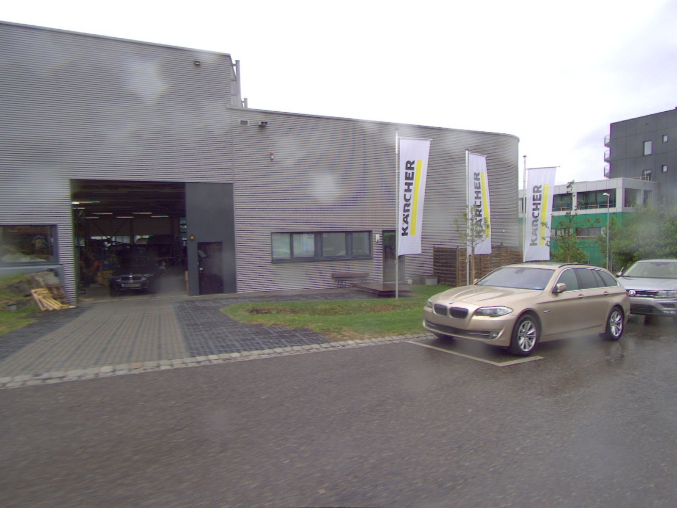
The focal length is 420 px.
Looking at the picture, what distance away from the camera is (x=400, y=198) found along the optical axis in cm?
1481

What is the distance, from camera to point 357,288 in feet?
57.3

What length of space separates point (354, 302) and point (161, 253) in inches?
716

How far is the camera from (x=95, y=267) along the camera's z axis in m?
21.9

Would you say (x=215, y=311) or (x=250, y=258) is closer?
(x=215, y=311)

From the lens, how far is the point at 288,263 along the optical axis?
734 inches

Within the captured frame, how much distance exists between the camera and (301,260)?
62.1ft

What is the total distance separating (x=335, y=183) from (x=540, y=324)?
1368cm

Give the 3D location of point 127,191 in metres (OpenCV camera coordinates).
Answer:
(-11.05, -3.13, 21.82)

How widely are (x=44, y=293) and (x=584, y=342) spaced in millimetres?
15415

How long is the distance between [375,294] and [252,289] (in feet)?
17.8

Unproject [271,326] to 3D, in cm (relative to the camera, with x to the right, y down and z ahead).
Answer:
(-134, 138, 828)

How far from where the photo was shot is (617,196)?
2118 inches

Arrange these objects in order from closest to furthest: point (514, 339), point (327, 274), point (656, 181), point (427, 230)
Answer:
point (514, 339) → point (327, 274) → point (427, 230) → point (656, 181)

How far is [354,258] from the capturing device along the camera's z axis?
65.4ft

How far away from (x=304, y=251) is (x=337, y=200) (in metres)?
2.78

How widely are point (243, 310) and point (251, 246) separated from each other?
783 cm

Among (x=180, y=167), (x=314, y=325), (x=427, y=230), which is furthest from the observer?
(x=427, y=230)

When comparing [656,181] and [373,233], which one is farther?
[656,181]

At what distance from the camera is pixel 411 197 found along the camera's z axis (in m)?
15.1

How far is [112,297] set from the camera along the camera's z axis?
15.9 meters

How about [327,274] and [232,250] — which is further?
[327,274]

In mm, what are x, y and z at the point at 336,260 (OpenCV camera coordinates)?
(-114, 291, 19527)
